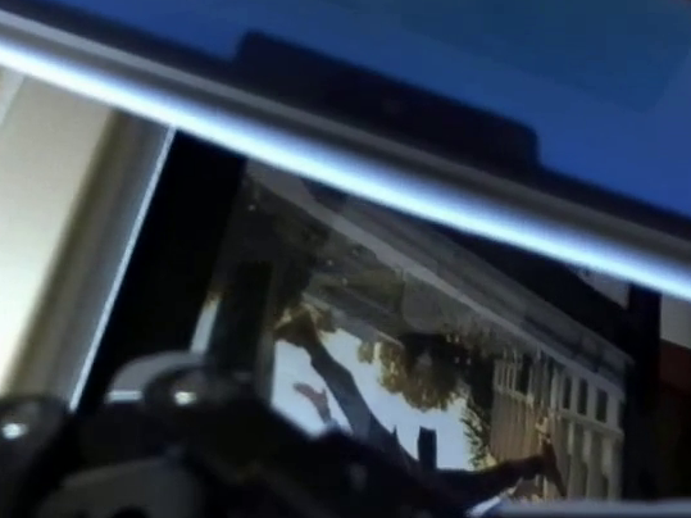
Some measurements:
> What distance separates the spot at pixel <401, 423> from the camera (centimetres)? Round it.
I'd estimate 26 centimetres.
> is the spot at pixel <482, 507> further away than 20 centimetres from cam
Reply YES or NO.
YES
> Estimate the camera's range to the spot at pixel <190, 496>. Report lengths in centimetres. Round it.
Maybe 11 centimetres.
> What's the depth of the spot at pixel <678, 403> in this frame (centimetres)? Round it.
Maybe 42 centimetres.
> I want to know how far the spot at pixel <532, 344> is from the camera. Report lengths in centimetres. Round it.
I'd say 30 centimetres.
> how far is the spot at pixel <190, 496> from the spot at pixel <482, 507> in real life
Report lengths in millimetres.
Roughly 170 millimetres in a straight line.
